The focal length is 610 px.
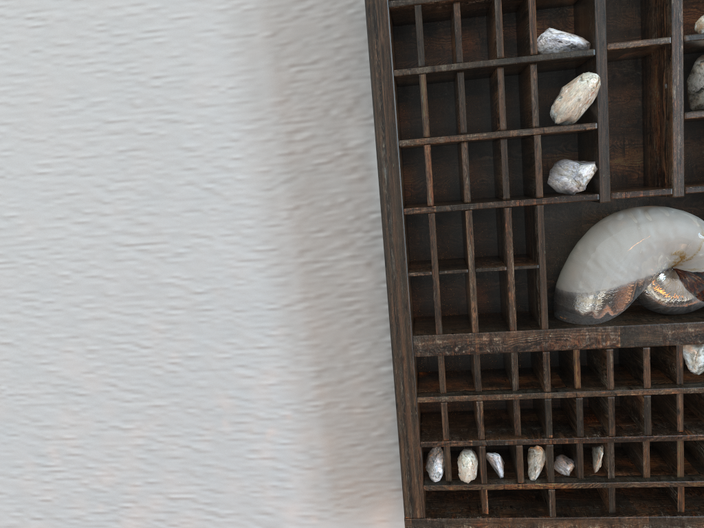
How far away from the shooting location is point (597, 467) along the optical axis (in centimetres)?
41

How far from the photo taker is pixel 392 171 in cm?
39

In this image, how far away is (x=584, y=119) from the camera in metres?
0.40

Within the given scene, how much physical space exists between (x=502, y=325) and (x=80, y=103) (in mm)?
363

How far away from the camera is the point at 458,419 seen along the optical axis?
1.45 ft

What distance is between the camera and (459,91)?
1.23 ft

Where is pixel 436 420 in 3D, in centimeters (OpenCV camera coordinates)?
(6, 12, 44)

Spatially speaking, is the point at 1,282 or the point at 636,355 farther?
the point at 1,282

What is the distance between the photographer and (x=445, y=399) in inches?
15.9

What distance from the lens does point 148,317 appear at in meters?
0.49

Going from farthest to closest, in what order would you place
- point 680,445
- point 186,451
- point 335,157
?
point 186,451
point 335,157
point 680,445

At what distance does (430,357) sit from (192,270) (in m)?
0.20

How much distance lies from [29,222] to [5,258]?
0.12 ft

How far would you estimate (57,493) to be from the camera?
0.52m

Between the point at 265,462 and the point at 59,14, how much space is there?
39 cm

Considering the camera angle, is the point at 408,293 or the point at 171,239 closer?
the point at 408,293

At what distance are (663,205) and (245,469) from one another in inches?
14.6

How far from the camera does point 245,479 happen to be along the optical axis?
493mm

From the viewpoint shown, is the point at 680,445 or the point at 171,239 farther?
the point at 171,239

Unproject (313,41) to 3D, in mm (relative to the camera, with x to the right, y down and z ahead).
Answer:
(-29, -162, 453)

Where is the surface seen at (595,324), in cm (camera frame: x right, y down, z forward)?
(15, 4, 39)

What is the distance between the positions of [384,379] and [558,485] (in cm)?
14

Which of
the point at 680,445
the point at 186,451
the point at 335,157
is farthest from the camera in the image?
the point at 186,451
